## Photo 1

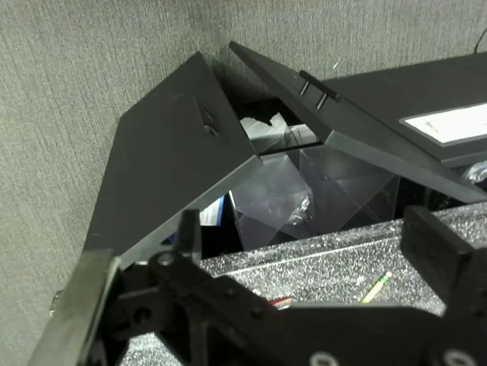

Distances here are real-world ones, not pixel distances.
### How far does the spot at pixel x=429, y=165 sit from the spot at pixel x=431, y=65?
85.5 centimeters.

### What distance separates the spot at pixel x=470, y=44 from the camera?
132.1 centimeters.

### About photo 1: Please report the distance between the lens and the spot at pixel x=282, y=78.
72.5 centimeters.

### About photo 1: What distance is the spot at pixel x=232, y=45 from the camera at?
104.0 centimeters.

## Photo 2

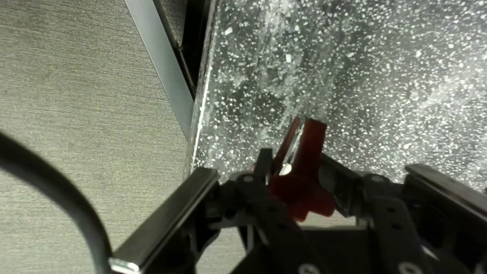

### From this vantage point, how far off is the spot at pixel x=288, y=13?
17.9 centimeters.

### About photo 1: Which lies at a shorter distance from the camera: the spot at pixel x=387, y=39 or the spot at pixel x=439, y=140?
The spot at pixel x=439, y=140.

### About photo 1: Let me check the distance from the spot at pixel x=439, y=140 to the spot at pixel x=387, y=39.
63.0 centimeters.

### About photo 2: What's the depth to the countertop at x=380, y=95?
21.7 centimeters.

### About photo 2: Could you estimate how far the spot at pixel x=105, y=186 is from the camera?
112.9 centimeters.

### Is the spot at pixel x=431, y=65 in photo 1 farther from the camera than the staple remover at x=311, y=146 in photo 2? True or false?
True.

